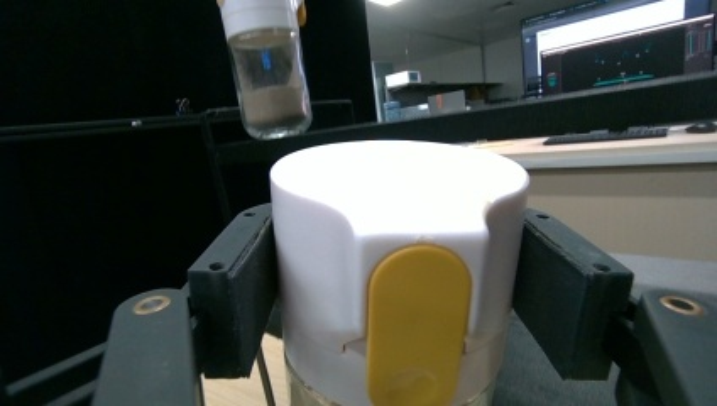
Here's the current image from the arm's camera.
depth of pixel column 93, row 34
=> ~93.9 cm
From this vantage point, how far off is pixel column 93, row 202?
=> ~97.7 cm
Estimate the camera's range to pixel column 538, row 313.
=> ~8.2 cm
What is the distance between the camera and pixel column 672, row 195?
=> ~104.1 cm
